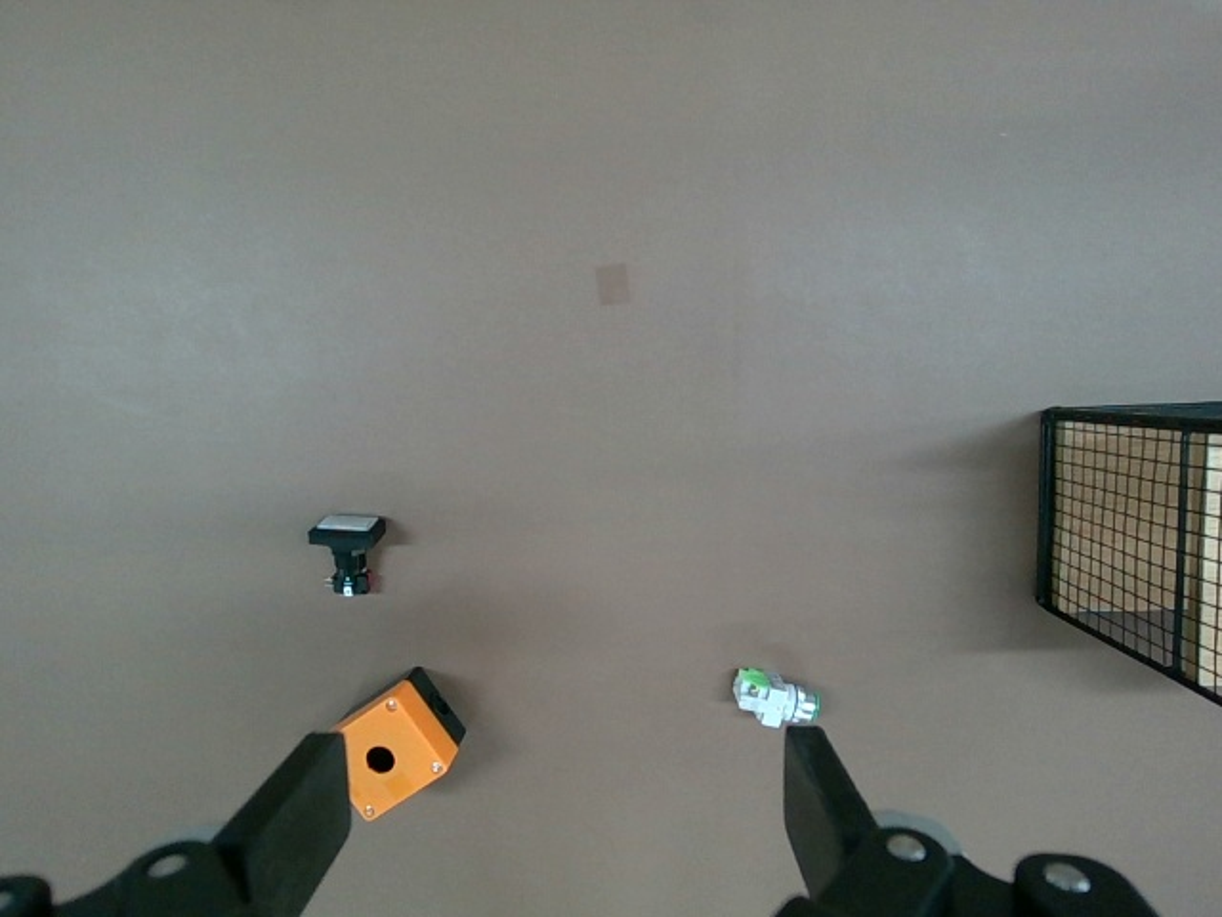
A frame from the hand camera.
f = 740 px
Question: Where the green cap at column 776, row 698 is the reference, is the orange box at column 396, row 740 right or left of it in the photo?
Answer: left

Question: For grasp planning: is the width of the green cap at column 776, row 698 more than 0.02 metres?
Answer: yes

